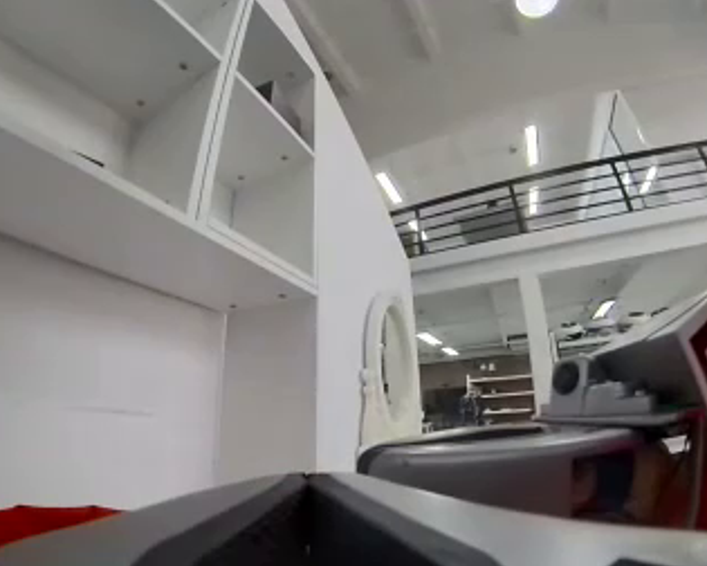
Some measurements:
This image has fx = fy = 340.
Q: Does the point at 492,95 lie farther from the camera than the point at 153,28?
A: yes
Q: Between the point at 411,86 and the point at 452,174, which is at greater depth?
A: point at 452,174
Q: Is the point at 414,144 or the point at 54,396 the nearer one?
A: point at 54,396
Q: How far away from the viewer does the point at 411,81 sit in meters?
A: 3.37
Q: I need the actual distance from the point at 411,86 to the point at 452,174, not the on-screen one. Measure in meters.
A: 1.21
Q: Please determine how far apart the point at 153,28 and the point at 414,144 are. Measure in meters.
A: 3.83
